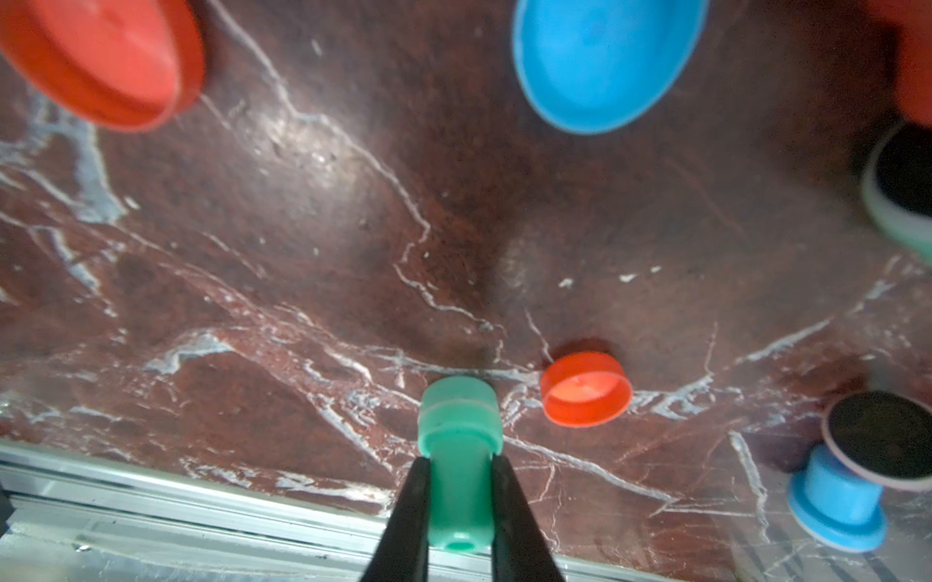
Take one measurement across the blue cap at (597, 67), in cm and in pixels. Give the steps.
Real size ≈ 2.6 cm
Edges: (514, 67), (684, 67)
Size in the image = 684 − 514 = 170 px
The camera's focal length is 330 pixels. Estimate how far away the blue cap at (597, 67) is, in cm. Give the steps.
Depth = focal length × real size / size in the image = 330 × 2.6 / 170 = 5.0 cm
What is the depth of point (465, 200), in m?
0.070
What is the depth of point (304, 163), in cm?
6.6
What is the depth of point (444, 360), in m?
0.100
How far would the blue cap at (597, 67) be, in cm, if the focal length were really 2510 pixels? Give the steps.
Depth = focal length × real size / size in the image = 2510 × 2.6 / 170 = 38.4 cm
